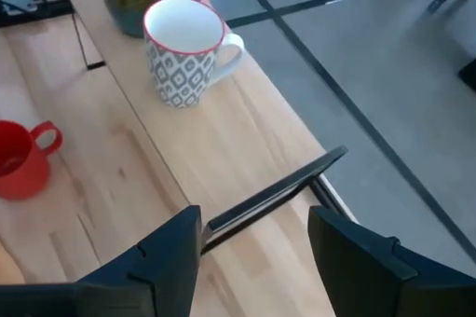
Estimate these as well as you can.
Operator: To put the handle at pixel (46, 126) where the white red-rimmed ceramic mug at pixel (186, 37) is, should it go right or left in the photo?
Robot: right
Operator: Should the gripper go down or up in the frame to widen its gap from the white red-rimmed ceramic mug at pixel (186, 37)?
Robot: down
